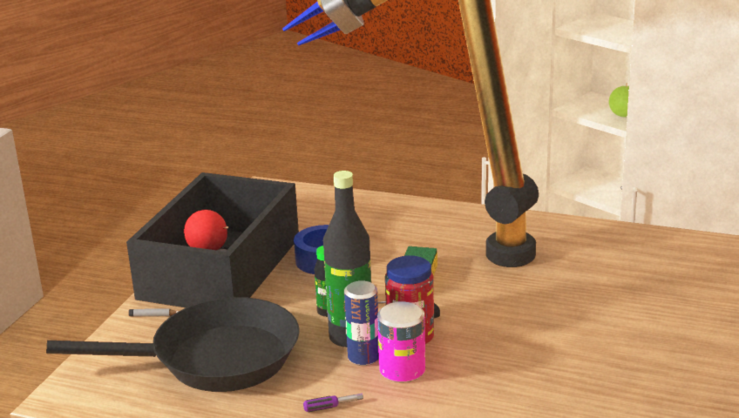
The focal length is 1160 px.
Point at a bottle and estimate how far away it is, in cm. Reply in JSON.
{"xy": [343, 255], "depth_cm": 186.3}
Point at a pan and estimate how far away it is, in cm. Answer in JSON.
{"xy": [211, 343], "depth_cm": 196.0}
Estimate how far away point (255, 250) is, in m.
2.10
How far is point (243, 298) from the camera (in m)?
2.01
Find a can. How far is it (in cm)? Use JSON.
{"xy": [362, 322], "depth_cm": 185.0}
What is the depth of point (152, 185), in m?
4.33
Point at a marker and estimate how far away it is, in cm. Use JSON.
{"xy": [151, 313], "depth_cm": 204.5}
